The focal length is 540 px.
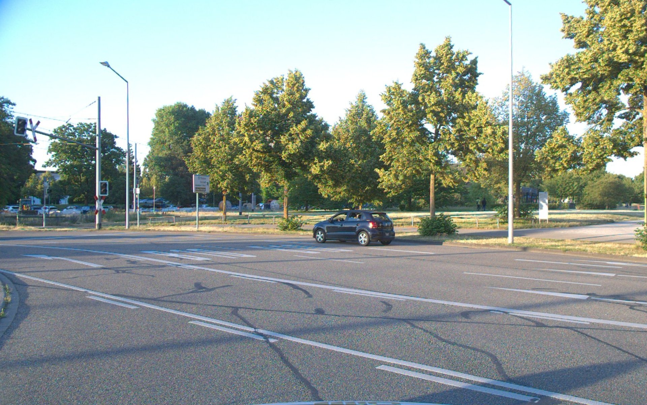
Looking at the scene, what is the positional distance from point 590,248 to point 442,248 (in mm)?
5230

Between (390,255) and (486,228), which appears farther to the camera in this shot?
(486,228)

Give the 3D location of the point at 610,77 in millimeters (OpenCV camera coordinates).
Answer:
(10454, -4283, 20169)

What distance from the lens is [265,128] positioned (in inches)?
1259

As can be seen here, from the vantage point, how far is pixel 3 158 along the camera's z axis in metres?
55.4

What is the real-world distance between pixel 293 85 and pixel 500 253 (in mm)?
18393

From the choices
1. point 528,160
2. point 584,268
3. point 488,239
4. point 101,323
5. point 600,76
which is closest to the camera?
point 101,323

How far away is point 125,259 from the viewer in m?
15.5

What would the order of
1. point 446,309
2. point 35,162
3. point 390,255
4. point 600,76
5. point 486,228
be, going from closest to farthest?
point 446,309 < point 390,255 < point 600,76 < point 486,228 < point 35,162

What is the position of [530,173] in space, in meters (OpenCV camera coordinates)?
(12.23, -1.45, 32.91)

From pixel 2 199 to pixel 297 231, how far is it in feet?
134

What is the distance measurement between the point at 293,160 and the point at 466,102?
1083 centimetres

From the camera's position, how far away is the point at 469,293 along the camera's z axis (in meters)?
10.00

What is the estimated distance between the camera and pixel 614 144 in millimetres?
20251

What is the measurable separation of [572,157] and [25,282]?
18.6 meters

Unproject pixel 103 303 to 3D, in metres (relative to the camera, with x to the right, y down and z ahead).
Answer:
(-3.48, 1.53, 8.43)

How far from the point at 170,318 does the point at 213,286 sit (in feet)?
9.99

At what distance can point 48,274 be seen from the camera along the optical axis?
12.0 meters

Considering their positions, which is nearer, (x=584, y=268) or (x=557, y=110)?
(x=584, y=268)

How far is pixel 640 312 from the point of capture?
326 inches

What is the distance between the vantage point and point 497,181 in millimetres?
31739

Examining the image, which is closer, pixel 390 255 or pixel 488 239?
pixel 390 255

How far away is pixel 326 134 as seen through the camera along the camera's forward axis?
33300 mm
